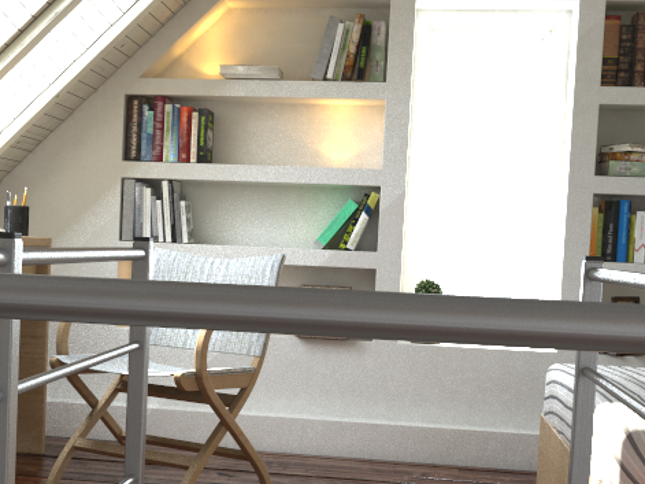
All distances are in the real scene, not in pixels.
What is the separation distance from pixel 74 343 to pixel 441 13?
1978 millimetres

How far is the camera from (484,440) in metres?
4.64

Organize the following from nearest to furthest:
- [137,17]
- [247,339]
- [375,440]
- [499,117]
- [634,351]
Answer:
1. [634,351]
2. [247,339]
3. [137,17]
4. [375,440]
5. [499,117]

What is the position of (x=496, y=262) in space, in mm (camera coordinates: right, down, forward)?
(709, 90, 5075)

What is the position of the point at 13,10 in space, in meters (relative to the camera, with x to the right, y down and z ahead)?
(-0.96, -0.72, 3.71)

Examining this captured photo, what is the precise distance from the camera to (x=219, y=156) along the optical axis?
4997mm

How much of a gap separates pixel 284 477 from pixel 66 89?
1616 millimetres

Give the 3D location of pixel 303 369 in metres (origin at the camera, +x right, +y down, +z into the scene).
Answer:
(-0.08, 0.51, 4.77)

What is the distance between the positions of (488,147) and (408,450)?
1.30 metres

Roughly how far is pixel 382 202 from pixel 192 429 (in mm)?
1164

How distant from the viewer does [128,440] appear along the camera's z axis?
2206 mm

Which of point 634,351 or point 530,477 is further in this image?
point 530,477

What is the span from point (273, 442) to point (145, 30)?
168cm

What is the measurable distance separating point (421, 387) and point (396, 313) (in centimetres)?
421

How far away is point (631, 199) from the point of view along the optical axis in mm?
4880

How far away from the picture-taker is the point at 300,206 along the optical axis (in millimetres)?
4974

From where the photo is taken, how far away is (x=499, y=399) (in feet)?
15.5

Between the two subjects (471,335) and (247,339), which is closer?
(471,335)

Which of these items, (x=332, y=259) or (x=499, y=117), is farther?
(x=499, y=117)

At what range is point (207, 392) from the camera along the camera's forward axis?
342 centimetres

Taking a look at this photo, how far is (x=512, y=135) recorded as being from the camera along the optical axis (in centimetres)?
507

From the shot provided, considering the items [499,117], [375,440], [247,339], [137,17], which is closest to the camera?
[247,339]

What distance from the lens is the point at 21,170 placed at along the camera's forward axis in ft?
15.9
